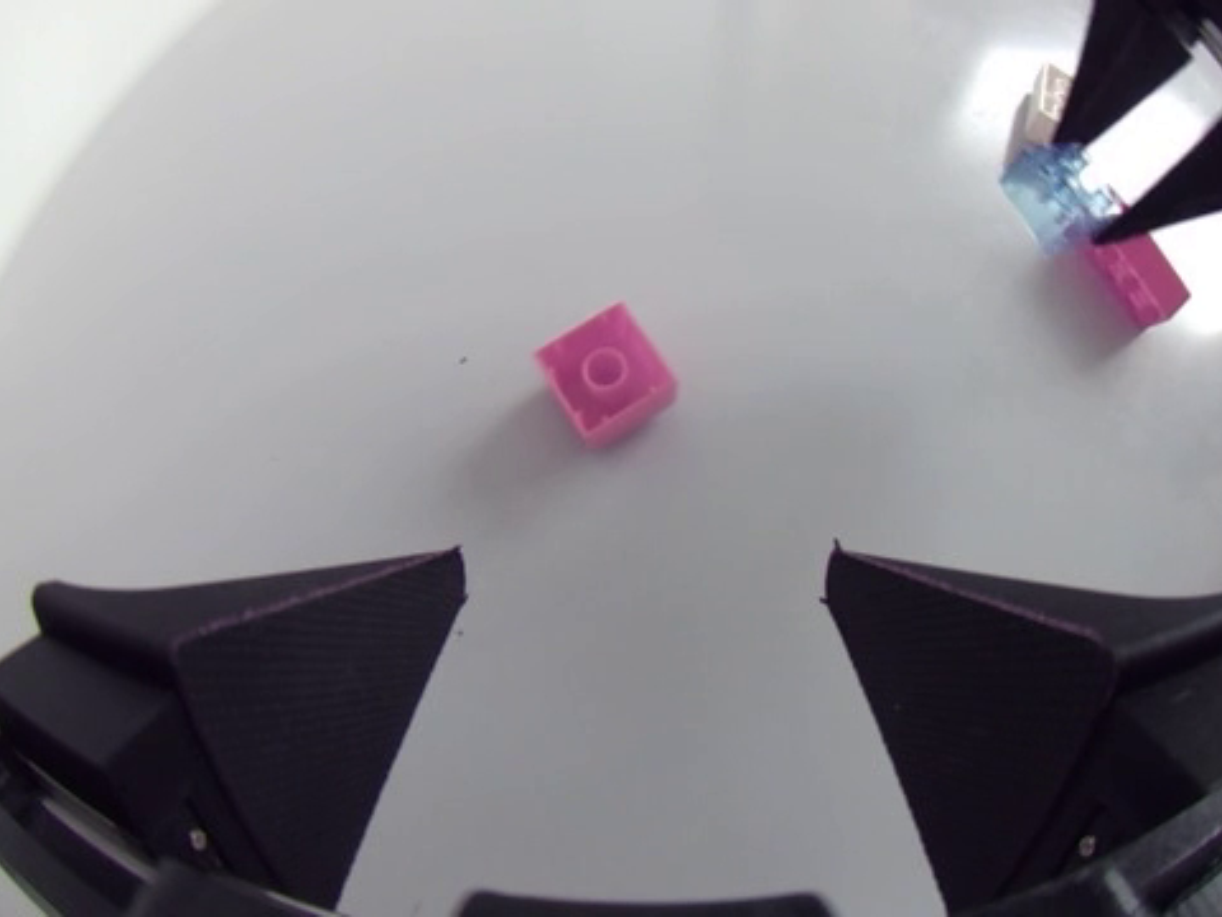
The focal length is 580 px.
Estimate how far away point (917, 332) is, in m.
0.192
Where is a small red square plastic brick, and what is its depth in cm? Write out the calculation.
Location: (612, 383)
Opposite edges: (575, 328), (638, 424)
Span in the image = √((638 - 575)² + (424 - 328)²) = 115 px
True span ≈ 3.5 cm
Depth = focal length · true span / span in the image = 580 · 3.5 / 115 = 17.7 cm
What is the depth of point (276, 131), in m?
0.242
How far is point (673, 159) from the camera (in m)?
0.218
